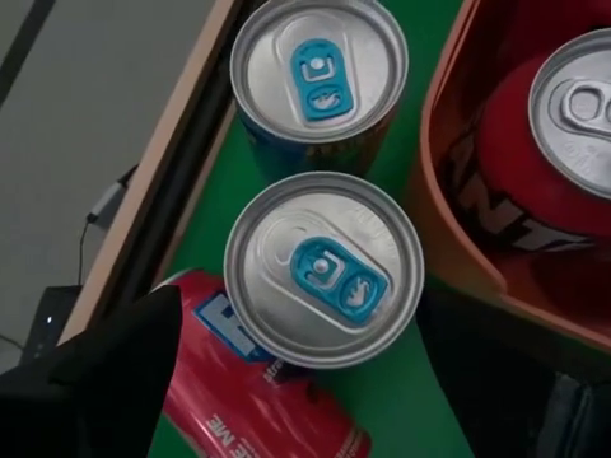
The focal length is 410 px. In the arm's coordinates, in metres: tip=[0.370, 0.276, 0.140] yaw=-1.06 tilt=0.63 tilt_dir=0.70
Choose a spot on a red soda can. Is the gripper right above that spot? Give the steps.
Red soda can: pixel (247, 407)
Spot straight below the gripper: (295, 304)
Error right in the picture ~ -0.024 m
Error up in the picture ~ -0.035 m
Picture right, in the arm's axes = (cos(yaw), sin(yaw)) = (cos(-1.06), sin(-1.06)) = (0.489, -0.872)
Picture up, in the arm's axes = (-sin(yaw), cos(yaw)) = (0.872, 0.489)
Move = error right * picture right + error up * picture up = -0.024 * (0.489, -0.872) + (-0.035) * (0.872, 0.489) = (-0.042, 0.004) m
New position = tip + move = (0.370, 0.276) + (-0.042, 0.004) = (0.328, 0.280) m
Distance to move = sqrt((-0.042)**2 + 0.004**2) = 0.042 m
Lined up (within 0.02 m)? 0.042 >= 0.02, so no
